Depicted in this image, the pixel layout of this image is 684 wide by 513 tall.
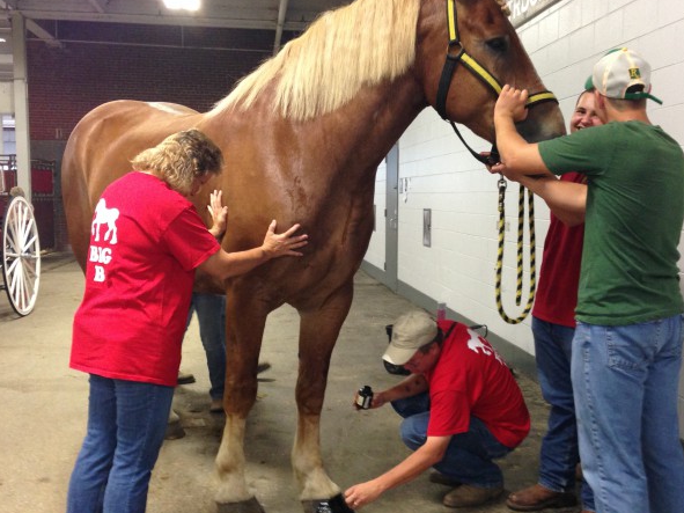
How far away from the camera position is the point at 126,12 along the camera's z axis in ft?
37.2

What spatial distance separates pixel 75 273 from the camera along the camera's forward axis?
1019cm

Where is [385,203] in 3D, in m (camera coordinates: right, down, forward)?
(0.61, -0.72, 8.75)

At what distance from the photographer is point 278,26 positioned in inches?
450

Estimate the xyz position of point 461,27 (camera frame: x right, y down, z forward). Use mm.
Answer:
(376, -719, 2023)

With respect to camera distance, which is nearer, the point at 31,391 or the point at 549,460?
the point at 549,460

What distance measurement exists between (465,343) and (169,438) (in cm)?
172

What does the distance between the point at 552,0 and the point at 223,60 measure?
37.1 ft

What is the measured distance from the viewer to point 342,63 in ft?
7.17

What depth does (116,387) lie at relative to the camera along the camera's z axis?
1.76 m

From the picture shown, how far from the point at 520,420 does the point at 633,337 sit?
0.96 meters

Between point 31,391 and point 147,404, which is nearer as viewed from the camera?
point 147,404

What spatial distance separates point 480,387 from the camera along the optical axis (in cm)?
226

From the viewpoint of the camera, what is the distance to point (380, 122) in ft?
7.23

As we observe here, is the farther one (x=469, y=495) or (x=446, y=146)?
(x=446, y=146)

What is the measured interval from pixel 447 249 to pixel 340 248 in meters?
3.81

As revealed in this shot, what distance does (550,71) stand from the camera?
160 inches

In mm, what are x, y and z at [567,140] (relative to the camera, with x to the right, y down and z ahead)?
(545, -279, 1531)

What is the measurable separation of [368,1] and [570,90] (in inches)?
80.1

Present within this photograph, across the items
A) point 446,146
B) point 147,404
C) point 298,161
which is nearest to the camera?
point 147,404

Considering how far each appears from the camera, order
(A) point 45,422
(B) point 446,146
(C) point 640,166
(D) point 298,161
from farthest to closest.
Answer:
(B) point 446,146 → (A) point 45,422 → (D) point 298,161 → (C) point 640,166

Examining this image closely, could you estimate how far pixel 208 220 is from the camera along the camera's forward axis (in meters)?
2.39

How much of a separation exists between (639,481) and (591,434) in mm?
157
